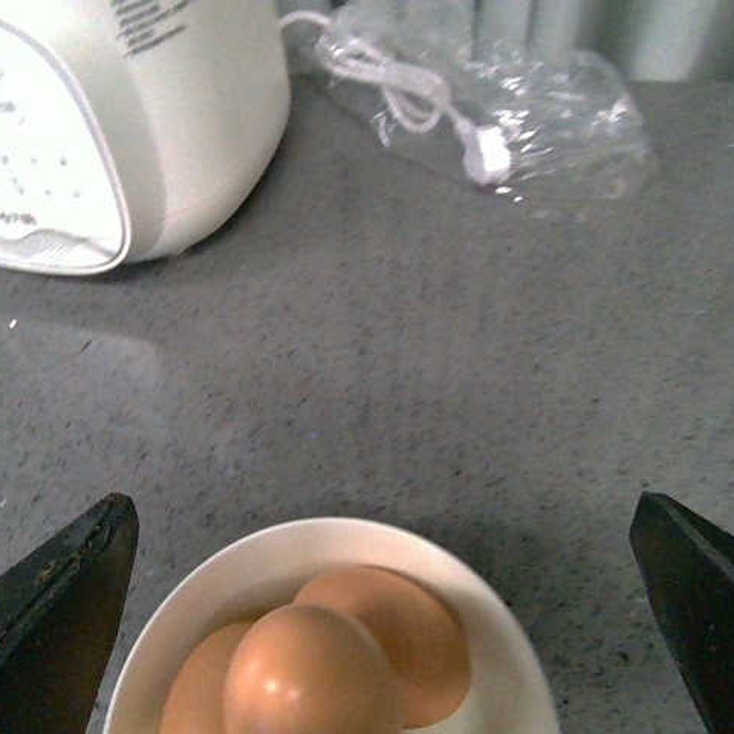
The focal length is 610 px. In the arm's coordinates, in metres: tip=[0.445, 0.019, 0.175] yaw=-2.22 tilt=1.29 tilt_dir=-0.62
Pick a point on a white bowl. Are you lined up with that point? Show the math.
White bowl: at (254, 574)
Where the gripper would land if lowered vertically: (385, 641)
Error right in the image ~ -0.039 m
Error up in the image ~ 0.033 m
Image right, in the arm's axes = (cos(yaw), sin(yaw)) = (cos(-2.22), sin(-2.22)) = (-0.605, -0.797)
Image up, in the arm's axes = (-sin(yaw), cos(yaw)) = (0.797, -0.605)
Move = error right * image right + error up * image up = -0.039 * (-0.605, -0.797) + 0.033 * (0.797, -0.605) = (0.050, 0.011) m
New position = tip + move = (0.445, 0.019) + (0.050, 0.011) = (0.495, 0.030) m
Distance to move = sqrt(0.050**2 + 0.011**2) = 0.051 m
Lined up (within 0.02 m)? 0.051 >= 0.02, so no
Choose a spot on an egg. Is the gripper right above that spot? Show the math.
Egg: at (418, 630)
Where the gripper would land if lowered vertically: (385, 641)
Error right in the image ~ 0.010 m
Error up in the image ~ 0.015 m
Image right, in the arm's axes = (cos(yaw), sin(yaw)) = (cos(-2.22), sin(-2.22)) = (-0.605, -0.797)
Image up, in the arm's axes = (-sin(yaw), cos(yaw)) = (0.797, -0.605)
Move = error right * image right + error up * image up = 0.010 * (-0.605, -0.797) + 0.015 * (0.797, -0.605) = (0.006, -0.017) m
New position = tip + move = (0.445, 0.019) + (0.006, -0.017) = (0.451, 0.002) m
Distance to move = sqrt(0.006**2 + (-0.017)**2) = 0.018 m
Lined up (within 0.02 m)? 0.018 < 0.02, so yes
